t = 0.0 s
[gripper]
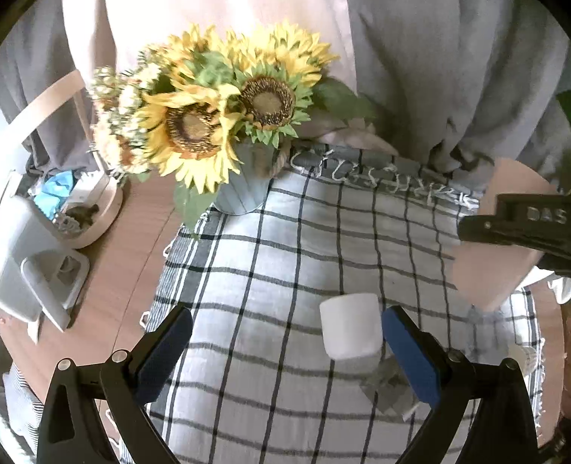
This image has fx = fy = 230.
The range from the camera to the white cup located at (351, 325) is twenty-one centimetres.
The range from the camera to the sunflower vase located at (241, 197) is thirty-two centimetres.
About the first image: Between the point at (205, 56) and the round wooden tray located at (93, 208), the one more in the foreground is the point at (205, 56).
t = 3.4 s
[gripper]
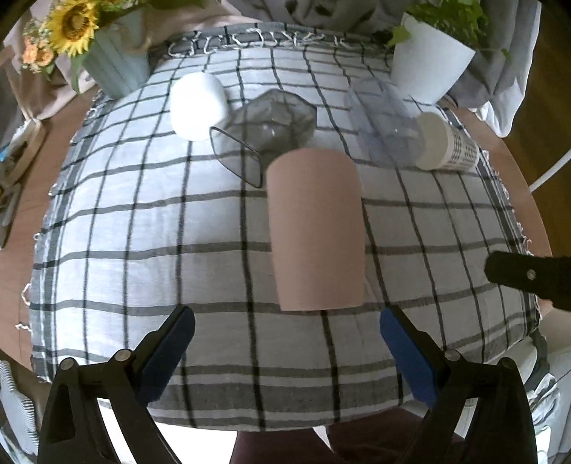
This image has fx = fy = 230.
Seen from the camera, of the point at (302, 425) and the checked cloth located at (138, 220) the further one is the checked cloth located at (138, 220).
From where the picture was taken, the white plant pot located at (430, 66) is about twenty-five centimetres away.
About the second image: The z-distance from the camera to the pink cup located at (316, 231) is fourteen centimetres.
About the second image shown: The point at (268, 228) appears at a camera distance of twenty centimetres.
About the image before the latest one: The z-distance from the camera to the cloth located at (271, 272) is thirty centimetres.
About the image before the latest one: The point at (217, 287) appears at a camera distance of twenty-nine centimetres.
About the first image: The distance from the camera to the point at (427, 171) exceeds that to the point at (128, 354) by thirty-one centimetres.
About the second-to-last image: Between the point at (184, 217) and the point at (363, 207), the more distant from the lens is the point at (363, 207).
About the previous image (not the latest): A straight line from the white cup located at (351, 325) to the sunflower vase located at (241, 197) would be twenty-two centimetres long.
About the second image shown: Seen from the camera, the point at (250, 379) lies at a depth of fifteen centimetres.
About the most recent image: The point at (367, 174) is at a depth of twenty-four centimetres.
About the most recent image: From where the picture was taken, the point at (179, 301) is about seventeen centimetres away.
